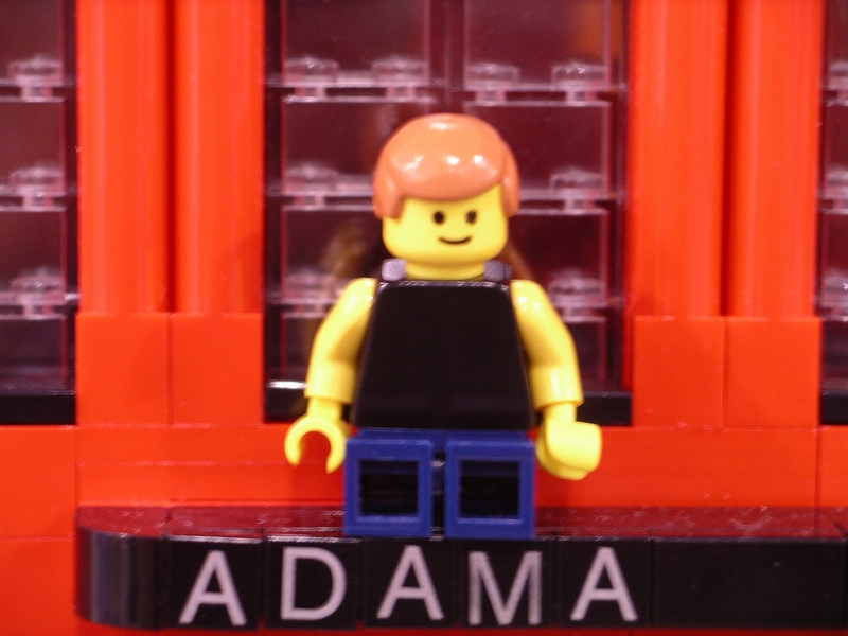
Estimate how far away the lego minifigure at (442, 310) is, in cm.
27.4
